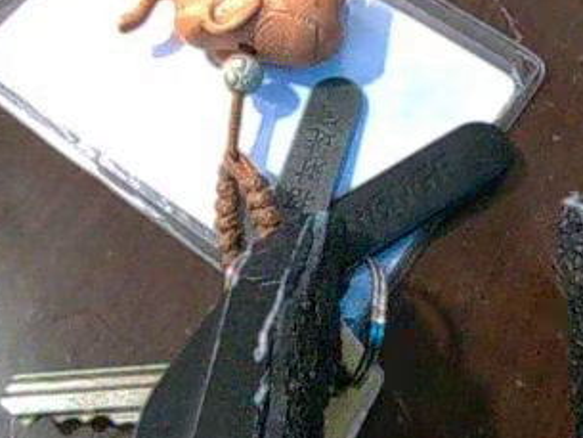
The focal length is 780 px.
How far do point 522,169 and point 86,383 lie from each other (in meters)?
0.075

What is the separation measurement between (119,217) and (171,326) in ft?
0.063

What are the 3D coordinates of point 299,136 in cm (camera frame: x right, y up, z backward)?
(0.1, 1.4, -12.7)

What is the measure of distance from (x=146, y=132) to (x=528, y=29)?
0.226ft

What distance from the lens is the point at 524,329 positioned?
0.390ft

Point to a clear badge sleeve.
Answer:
[117,8]

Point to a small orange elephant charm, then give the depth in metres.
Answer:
(270,14), 0.120 metres

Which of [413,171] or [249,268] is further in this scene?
[413,171]

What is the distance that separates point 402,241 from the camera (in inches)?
4.89

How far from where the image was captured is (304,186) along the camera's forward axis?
0.407 ft

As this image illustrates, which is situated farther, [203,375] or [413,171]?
[413,171]

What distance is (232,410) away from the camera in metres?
0.075

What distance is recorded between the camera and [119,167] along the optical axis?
0.417 ft

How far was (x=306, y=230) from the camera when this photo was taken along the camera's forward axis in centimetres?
10.4

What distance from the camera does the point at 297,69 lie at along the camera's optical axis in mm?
132

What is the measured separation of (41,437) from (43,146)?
0.146ft

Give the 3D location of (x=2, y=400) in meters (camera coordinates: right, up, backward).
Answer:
(-0.041, -0.026, -0.118)

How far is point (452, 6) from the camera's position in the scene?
13.6cm

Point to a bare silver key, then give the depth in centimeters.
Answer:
(77, 393), 11.7 centimeters
